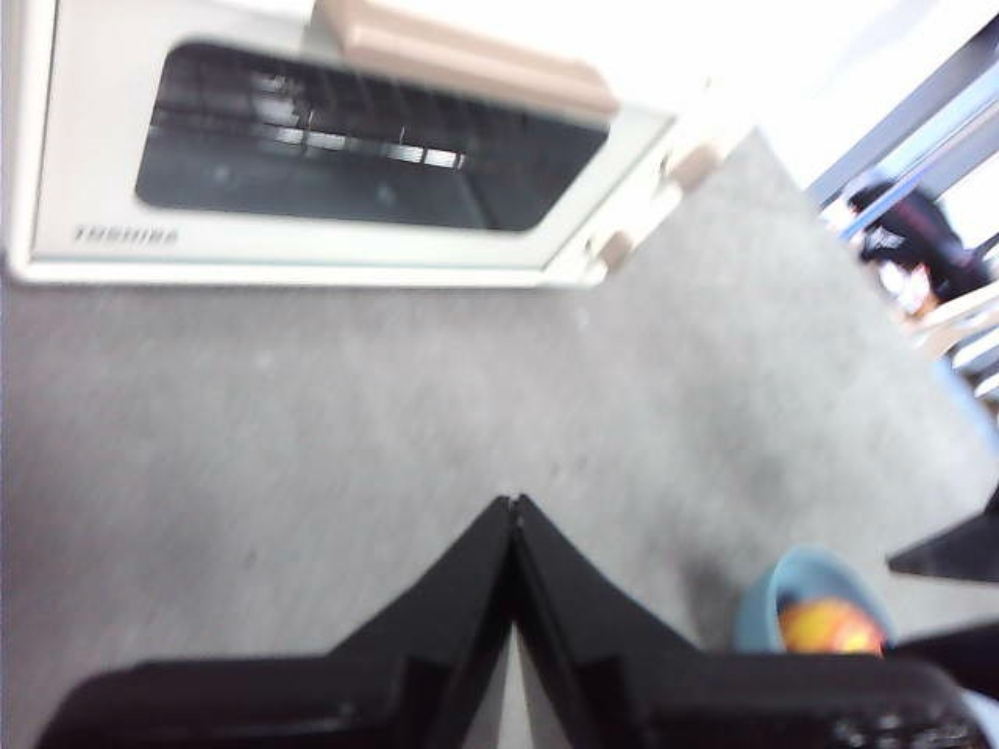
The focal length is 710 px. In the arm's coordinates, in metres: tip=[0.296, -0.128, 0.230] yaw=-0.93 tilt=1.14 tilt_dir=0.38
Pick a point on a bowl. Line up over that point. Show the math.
Bowl: pixel (773, 601)
Going straight down, the gripper lands: below the image
Gap right in the image ≈ 0.266 m
Gap up in the image ≈ 0.111 m
Image right, in the arm's axes = (cos(yaw), sin(yaw)) = (cos(-0.93), sin(-0.93)) = (0.598, -0.802)
Image up, in the arm's axes = (-sin(yaw), cos(yaw)) = (0.802, 0.598)
Move = gap right × image right + gap up × image up = 0.266 × (0.598, -0.802) + 0.111 × (0.802, 0.598) = (0.248, -0.147) m
Goal = tip + move = (0.296, -0.128) + (0.248, -0.147) = (0.544, -0.275) m
Length of the move = √(0.248² + (-0.147)²) = 0.288 m
Lined up already (within 0.02 m)? 0.288 ≥ 0.02, so no
